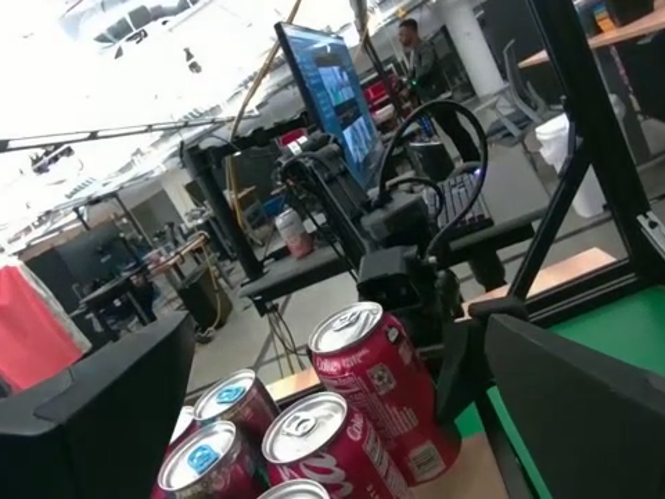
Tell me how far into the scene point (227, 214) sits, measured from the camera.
121.8 centimetres.
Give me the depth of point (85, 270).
414.6 centimetres.
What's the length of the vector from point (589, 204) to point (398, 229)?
299.3 centimetres.
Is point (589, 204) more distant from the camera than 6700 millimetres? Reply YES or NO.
NO.
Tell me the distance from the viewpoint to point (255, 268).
125.8 centimetres.
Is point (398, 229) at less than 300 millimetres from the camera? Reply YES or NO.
NO.
